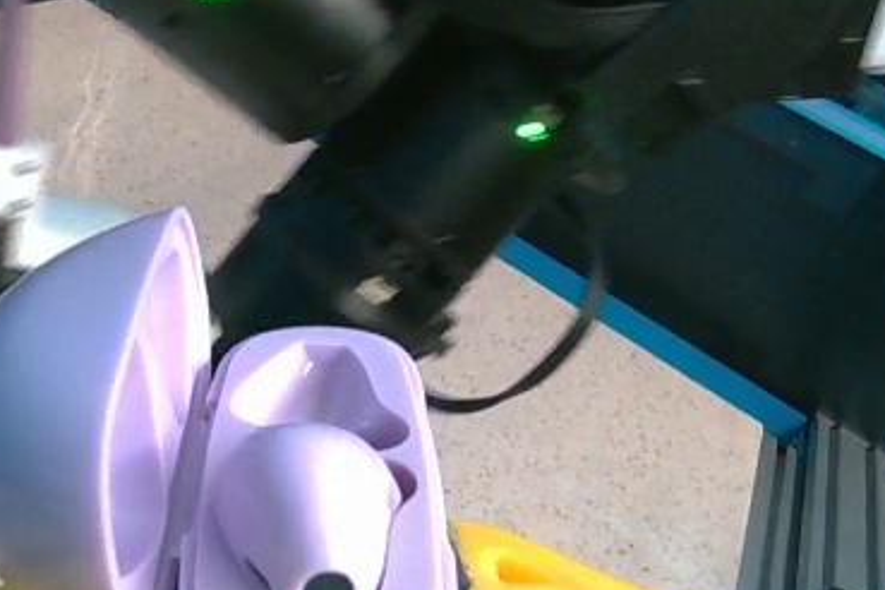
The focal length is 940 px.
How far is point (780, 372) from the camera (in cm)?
75.2
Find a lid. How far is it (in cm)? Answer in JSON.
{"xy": [85, 368], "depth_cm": 6.6}
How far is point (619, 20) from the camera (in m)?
0.192
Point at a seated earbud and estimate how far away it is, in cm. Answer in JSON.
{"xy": [310, 500], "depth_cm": 6.5}
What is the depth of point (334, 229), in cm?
23.2
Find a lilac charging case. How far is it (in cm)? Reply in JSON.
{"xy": [97, 430], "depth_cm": 6.2}
